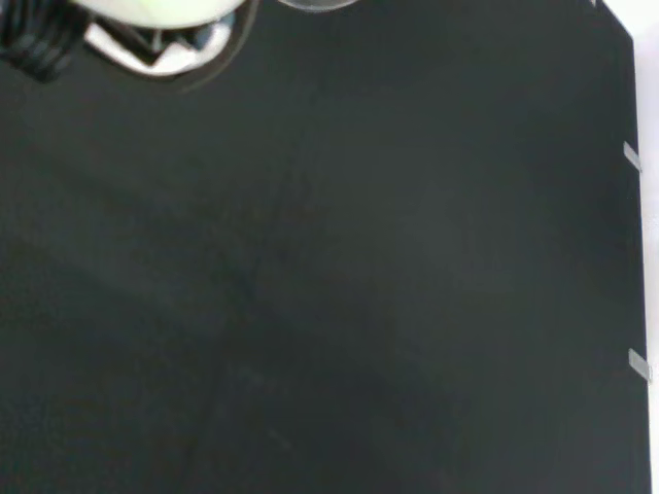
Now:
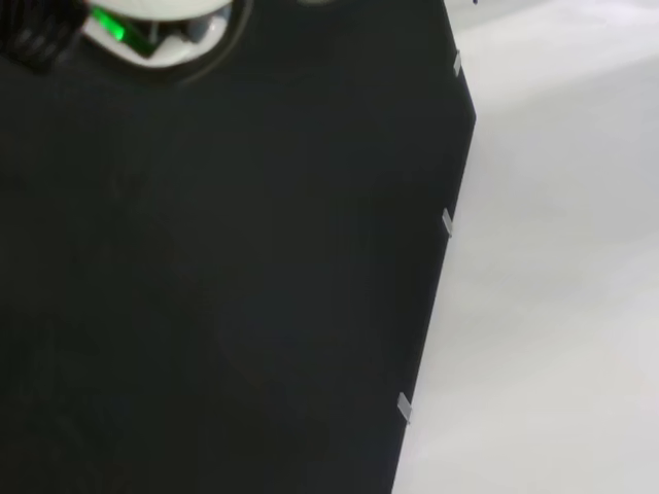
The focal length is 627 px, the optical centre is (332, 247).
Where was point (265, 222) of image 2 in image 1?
[418, 212]
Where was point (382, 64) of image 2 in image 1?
[503, 19]
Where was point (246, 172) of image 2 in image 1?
[384, 168]
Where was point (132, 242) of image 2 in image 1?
[291, 262]
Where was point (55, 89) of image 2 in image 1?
[185, 144]
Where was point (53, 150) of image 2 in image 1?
[197, 198]
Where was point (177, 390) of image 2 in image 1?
[374, 394]
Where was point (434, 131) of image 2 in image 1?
[586, 68]
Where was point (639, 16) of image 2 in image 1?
out of view
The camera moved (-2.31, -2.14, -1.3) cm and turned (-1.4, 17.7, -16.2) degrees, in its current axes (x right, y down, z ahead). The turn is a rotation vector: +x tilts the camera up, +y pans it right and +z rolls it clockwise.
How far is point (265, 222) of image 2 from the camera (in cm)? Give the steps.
In image 1: (418, 212)
Lens distortion: small
Corrected for the turn = (418, 212) rotated by (1.4, -17.7, 16.2) degrees = (234, 195)
Disparity in x = 234 - 265 = -31 px
Pixels from centre = 234 - 332 = -98 px
Depth = (focal length × move right - pixels from centre × move ahead) / disparity = (627 × (-2.31) - (-98) × (-1.3)) / (-31) = (-1448.37 - 127.4) / (-31) = -1575.77 / (-31) = 50.8 cm
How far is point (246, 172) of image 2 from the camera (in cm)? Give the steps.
In image 1: (384, 168)
Lens distortion: small
Corrected for the turn = (384, 168) rotated by (1.4, -17.7, 16.2) degrees = (213, 141)
Disparity in x = 213 - 246 = -33 px
Pixels from centre = 213 - 332 = -119 px
Depth = (focal length × move right - pixels from centre × move ahead) / disparity = (627 × (-2.31) - (-119) × (-1.3)) / (-33) = (-1448.37 - 154.7) / (-33) = -1603.07 / (-33) = 48.6 cm
